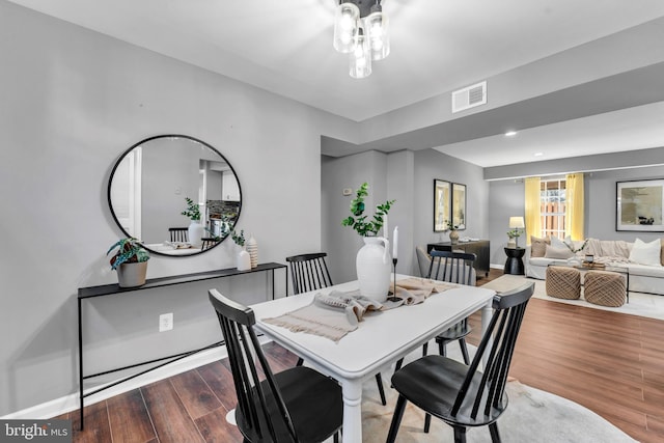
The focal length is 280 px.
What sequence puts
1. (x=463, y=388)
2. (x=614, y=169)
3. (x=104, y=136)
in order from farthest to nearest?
(x=614, y=169) > (x=104, y=136) > (x=463, y=388)

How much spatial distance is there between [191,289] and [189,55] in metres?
1.90

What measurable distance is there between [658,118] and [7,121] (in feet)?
21.2

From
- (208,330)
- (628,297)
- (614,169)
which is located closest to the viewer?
(208,330)

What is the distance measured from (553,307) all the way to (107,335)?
5.01 meters

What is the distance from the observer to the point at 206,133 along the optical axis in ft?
7.92

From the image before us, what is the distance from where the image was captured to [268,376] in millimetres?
915

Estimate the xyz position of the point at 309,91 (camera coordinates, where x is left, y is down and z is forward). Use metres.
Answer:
(0.22, -1.30, 2.82)

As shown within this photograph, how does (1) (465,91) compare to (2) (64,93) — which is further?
(1) (465,91)

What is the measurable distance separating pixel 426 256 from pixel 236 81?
3041 millimetres

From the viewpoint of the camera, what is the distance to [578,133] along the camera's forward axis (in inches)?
167

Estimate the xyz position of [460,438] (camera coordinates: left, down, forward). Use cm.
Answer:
(-49, 83, 108)

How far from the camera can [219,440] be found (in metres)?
1.57

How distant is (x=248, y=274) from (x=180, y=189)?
97 centimetres

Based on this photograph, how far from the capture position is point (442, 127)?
9.84 feet

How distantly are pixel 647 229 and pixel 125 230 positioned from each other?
828 cm

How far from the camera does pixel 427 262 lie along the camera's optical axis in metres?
3.73

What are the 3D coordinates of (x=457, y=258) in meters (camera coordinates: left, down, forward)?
(-1.06, 0.32, 2.38)

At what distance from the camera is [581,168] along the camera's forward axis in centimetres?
571

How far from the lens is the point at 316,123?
127 inches

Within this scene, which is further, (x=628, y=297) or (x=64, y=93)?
(x=628, y=297)

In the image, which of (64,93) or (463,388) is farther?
(64,93)

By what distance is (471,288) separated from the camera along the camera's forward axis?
1.93 meters
